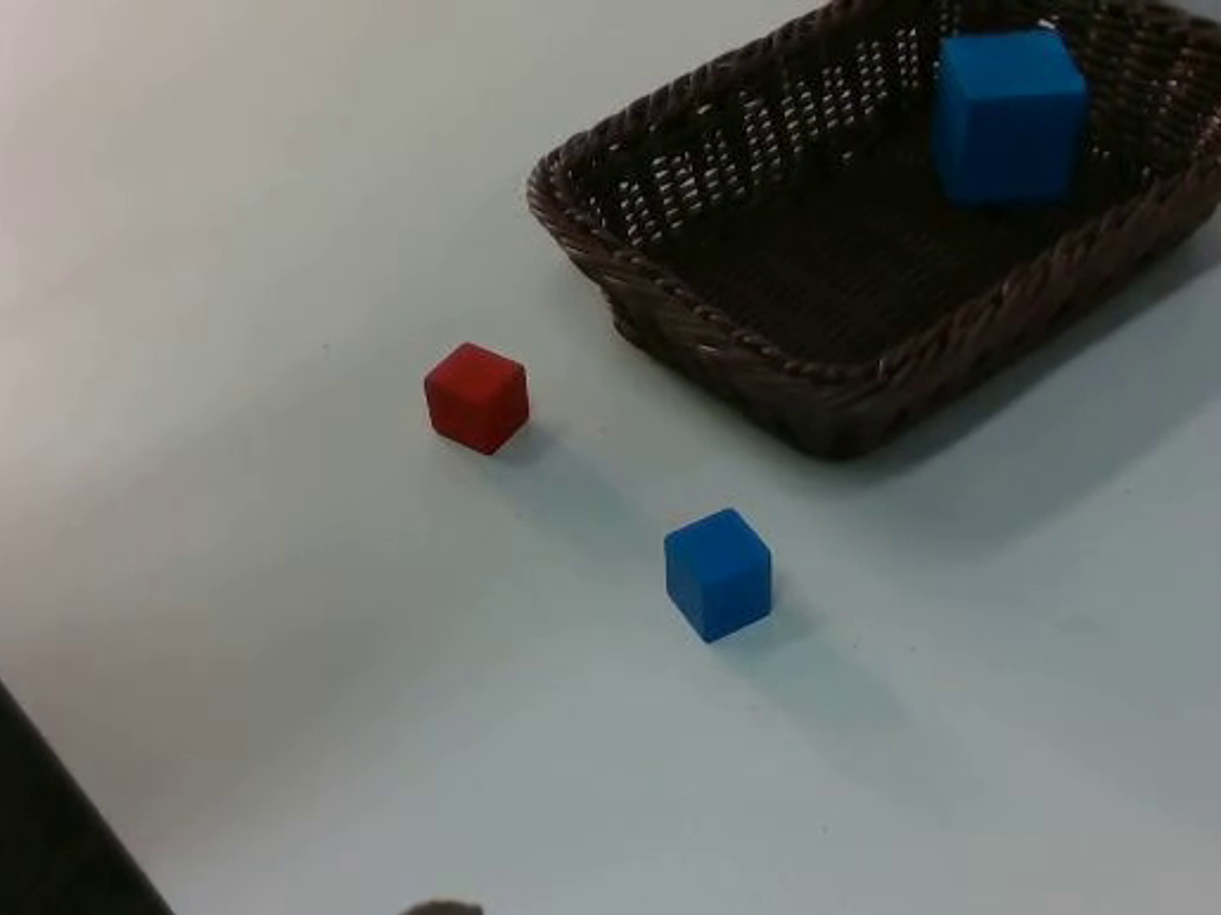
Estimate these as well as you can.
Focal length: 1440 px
Edge to edge, the small blue block at (717,555) spans 1.5 inches.
Looking through the camera, the small blue block at (717,555) is about 19.2 inches away.
The camera's distance to the basket comes out to 25.3 inches.
